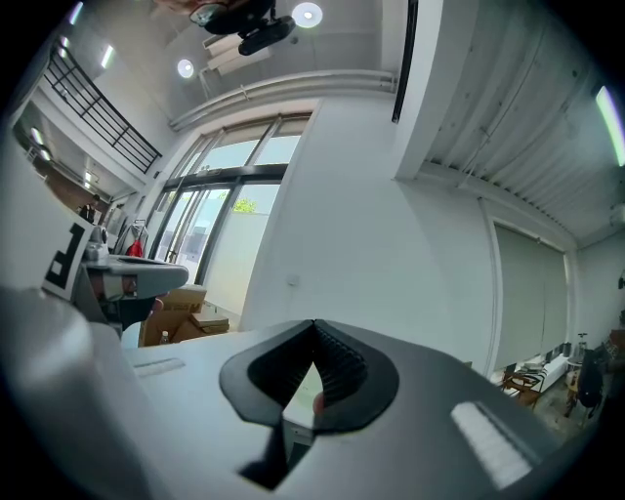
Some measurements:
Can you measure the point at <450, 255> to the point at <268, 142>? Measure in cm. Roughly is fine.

About 327 centimetres apart.

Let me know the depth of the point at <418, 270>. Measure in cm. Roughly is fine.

Close to 103 centimetres.

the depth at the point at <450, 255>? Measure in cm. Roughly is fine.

It's roughly 101 centimetres from the lens.

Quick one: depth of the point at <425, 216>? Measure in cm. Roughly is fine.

That's 115 centimetres.

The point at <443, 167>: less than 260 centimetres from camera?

Yes

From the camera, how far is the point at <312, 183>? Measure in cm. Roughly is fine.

143 centimetres, roughly.

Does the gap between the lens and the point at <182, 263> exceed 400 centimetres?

No

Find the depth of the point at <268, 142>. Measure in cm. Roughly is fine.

I'd say 242 centimetres.

